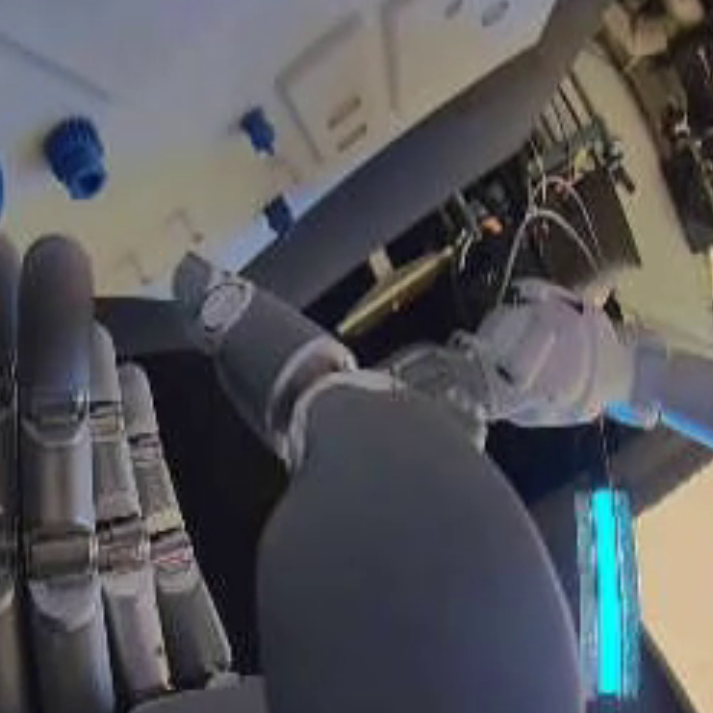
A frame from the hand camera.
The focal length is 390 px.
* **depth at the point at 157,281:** 0.287 m
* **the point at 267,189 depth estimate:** 0.289 m
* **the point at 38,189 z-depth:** 0.130 m
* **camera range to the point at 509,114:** 0.479 m
